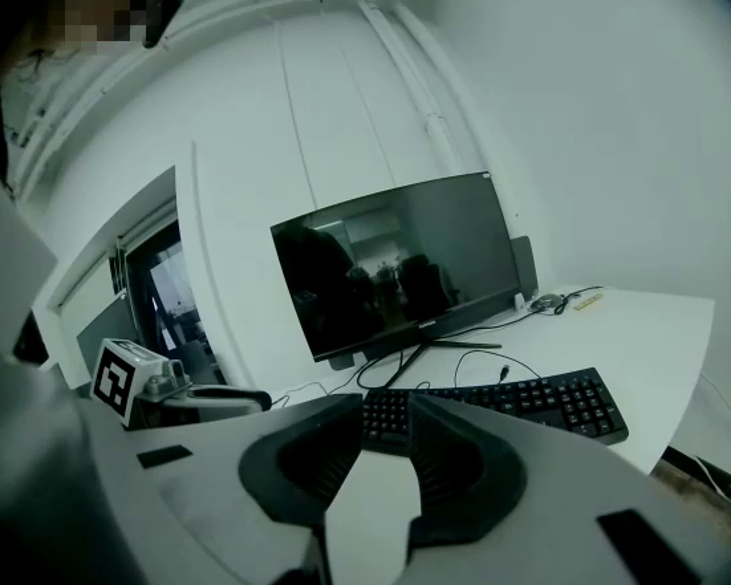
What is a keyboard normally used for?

It is used for typing text and commands into a computer.

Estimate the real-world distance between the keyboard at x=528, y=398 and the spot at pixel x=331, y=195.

809 millimeters.

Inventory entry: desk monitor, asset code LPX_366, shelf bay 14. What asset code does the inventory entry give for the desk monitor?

The asset code is LPX_366.

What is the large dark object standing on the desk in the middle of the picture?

It is a computer monitor with its screen off.

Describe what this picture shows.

A wide-angle view past a gripper's black fingers shows a white desk against a white wall, with a switched-off monitor, a black keyboard and some loose cables.

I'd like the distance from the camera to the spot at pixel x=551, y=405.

192 millimeters.

